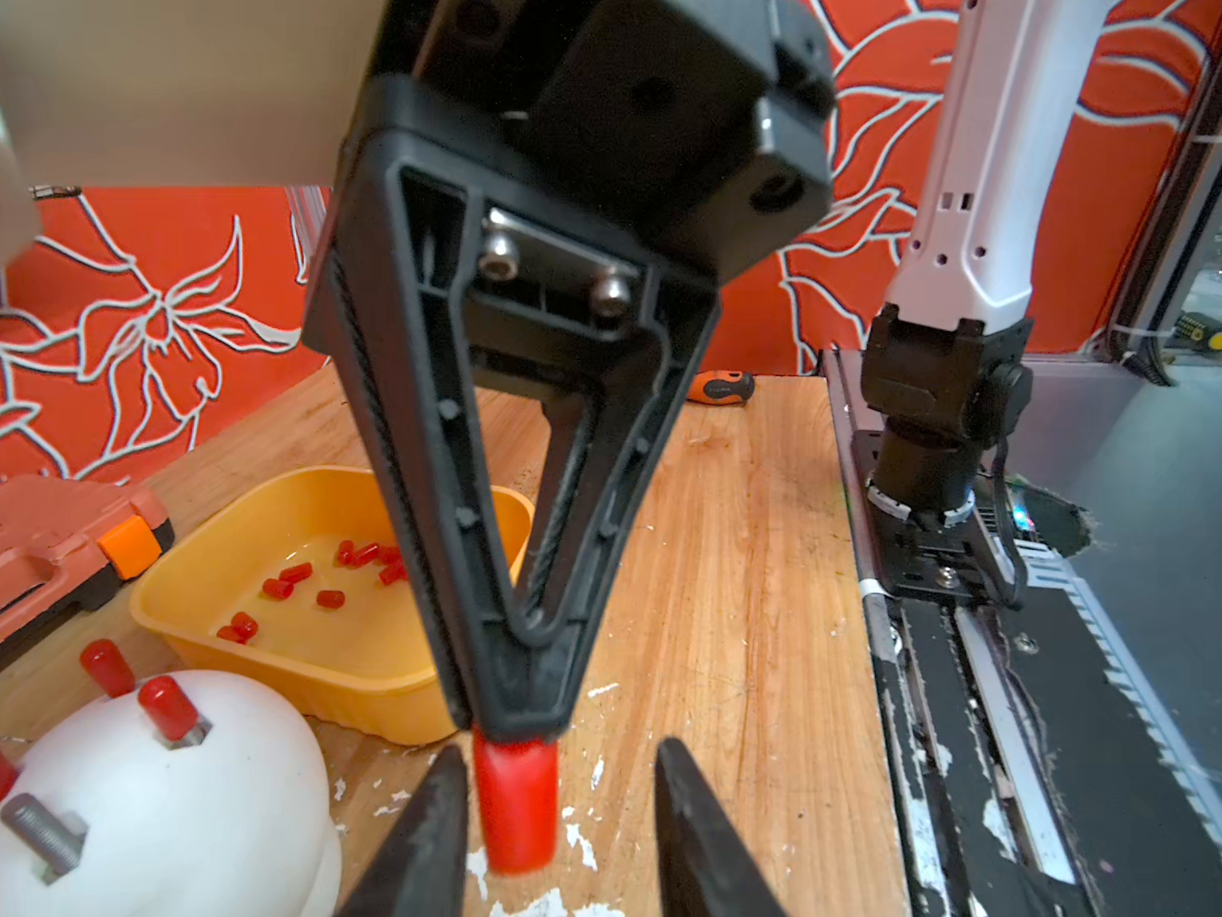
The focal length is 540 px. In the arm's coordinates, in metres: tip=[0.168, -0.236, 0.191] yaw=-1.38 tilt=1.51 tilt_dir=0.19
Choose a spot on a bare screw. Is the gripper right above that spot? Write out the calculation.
Bare screw: at (29, 820)
Spot straight below the gripper: (552, 767)
Gap right in the picture ≈ -0.156 m
Gap up in the picture ≈ 0.029 m (measured parallel to the ground, though from here the point appears below the landing spot)
Picture right, in the arm's axes = (cos(yaw), sin(yaw)) = (cos(-1.38), sin(-1.38)) = (0.190, -0.982)
Picture up, in the arm's axes = (-sin(yaw), cos(yaw)) = (0.982, 0.190)
Move = gap right × picture right + gap up × picture up = -0.156 × (0.190, -0.982) + 0.029 × (0.982, 0.190) = (-0.001, 0.159) m
New position = tip + move = (0.168, -0.236) + (-0.001, 0.159) = (0.167, -0.077) m
Length of the move = √((-0.001)² + 0.159²) = 0.159 m
Lined up (within 0.02 m)? 0.159 ≥ 0.02, so no
